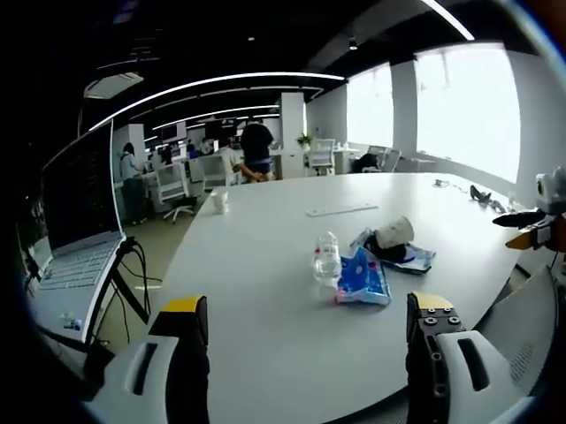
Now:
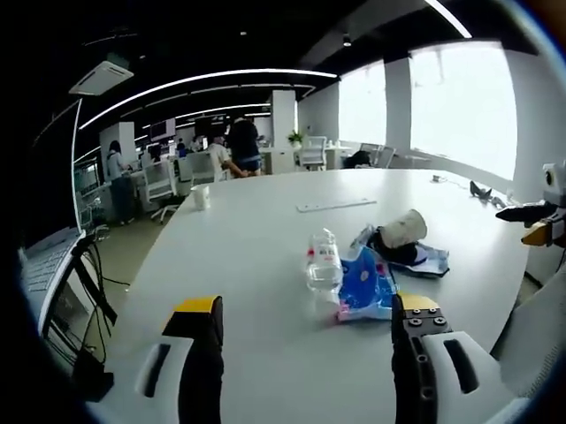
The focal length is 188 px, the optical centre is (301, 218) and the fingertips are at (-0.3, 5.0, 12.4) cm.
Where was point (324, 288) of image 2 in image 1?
[327, 277]
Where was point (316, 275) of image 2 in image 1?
[321, 268]
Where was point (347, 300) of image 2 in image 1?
[344, 288]
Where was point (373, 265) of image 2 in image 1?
[366, 262]
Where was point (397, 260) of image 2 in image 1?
[388, 258]
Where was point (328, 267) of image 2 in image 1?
[330, 262]
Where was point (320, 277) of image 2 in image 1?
[324, 270]
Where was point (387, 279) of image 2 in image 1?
[378, 273]
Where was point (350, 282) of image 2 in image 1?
[347, 274]
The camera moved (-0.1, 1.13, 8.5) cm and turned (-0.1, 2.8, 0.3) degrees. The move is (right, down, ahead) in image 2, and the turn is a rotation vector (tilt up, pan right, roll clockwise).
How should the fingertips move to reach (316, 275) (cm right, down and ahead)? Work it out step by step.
Same point in image 1: (321, 268)
Lens distortion: small
Corrected for the turn = (321, 268) rotated by (0.1, -2.8, -0.3) degrees = (312, 267)
Parallax in y = 267 - 275 = -8 px, too small to triangulate
Depth by eye: about 26.4 cm
Right of the camera: about 2.2 cm
Down from the camera: about 8.3 cm
From the fingertips = (right, down, depth) - fingertips = (2.2, 8.3, 26.4) - (-0.3, 5.0, 12.4) = (2.5, 3.3, 14.0) cm
Between the fingers? no
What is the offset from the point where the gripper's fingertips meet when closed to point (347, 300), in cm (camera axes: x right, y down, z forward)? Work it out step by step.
Same point in image 1: (344, 288)
Lens distortion: too large to triangulate
Depth by eye: about 25.1 cm
Right of the camera: about 6.7 cm
Down from the camera: about 12.1 cm
From the fingertips = (right, down, depth) - fingertips = (6.7, 12.1, 25.1) - (-0.3, 5.0, 12.4) = (7.0, 7.1, 12.7) cm
Between the fingers? no
